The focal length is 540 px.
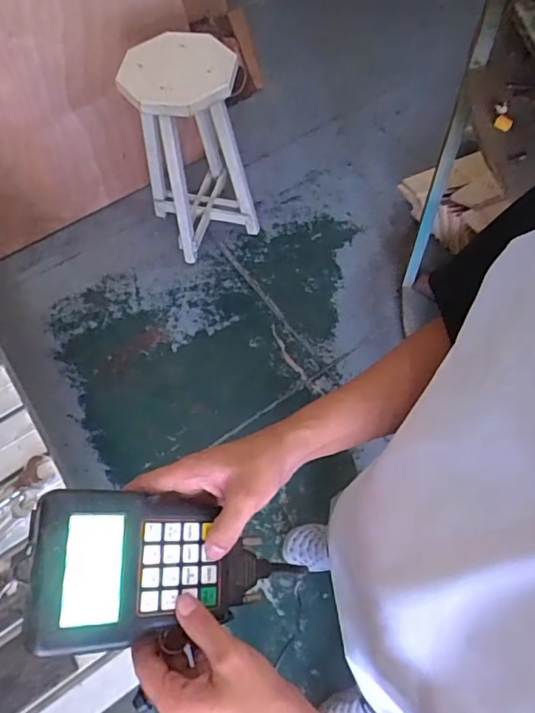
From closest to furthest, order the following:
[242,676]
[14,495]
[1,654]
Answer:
[242,676]
[1,654]
[14,495]

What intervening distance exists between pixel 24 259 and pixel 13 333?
1.143 feet

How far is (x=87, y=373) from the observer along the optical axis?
5.662 ft

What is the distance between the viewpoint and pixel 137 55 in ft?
4.904

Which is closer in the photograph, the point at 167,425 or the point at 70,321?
the point at 167,425

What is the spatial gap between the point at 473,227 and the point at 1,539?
1.559 m

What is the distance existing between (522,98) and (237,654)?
3.674 feet

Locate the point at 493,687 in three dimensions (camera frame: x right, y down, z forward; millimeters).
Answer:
(132, 192, 311)

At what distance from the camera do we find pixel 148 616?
1.274 feet

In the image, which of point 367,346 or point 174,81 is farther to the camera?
point 367,346

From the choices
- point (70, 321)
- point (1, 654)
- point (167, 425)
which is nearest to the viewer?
point (1, 654)

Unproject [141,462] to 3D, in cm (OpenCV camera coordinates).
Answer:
(-38.4, 32.5, 163.7)

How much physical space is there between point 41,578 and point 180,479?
11.8cm

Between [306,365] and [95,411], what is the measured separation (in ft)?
2.238

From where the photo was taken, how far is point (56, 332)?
70.52 inches

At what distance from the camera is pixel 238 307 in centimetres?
184.0

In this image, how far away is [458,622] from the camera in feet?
1.116

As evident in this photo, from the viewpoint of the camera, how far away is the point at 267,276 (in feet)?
6.212

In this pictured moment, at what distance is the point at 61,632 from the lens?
14.00 inches

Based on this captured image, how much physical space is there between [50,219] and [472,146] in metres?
1.639

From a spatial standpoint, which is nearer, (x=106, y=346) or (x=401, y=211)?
(x=106, y=346)

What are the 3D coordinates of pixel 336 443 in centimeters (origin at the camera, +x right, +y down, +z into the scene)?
(6.2, 7.8, 48.2)

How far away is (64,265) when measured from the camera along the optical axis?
6.344ft
